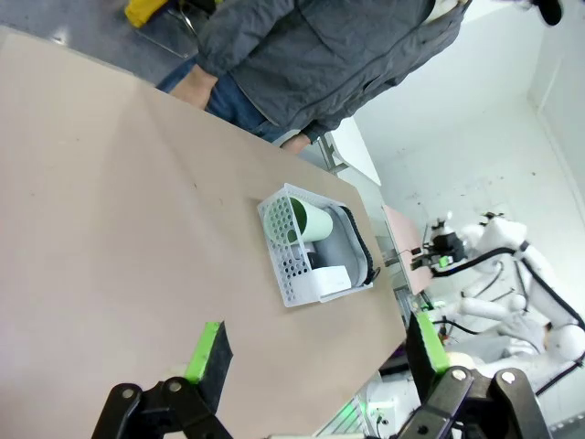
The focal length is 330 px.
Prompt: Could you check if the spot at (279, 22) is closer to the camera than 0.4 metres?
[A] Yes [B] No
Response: [B]

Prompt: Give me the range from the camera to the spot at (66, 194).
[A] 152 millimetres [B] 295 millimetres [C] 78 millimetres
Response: [B]

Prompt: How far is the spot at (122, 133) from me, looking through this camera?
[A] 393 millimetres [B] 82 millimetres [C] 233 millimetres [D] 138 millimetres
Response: [A]

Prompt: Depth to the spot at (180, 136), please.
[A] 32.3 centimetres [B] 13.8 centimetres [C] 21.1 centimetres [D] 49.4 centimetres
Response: [D]

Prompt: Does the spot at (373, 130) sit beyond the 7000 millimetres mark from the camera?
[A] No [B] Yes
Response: [A]

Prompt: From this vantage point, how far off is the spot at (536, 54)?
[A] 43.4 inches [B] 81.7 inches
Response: [B]

